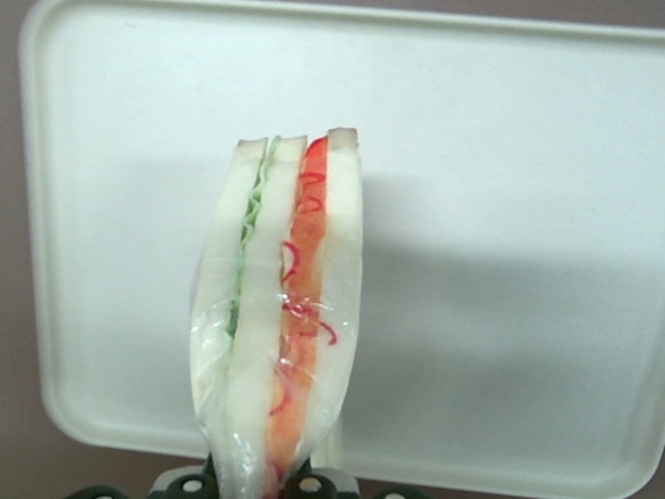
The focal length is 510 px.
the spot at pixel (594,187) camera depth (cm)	28.1
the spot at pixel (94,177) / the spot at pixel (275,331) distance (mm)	206
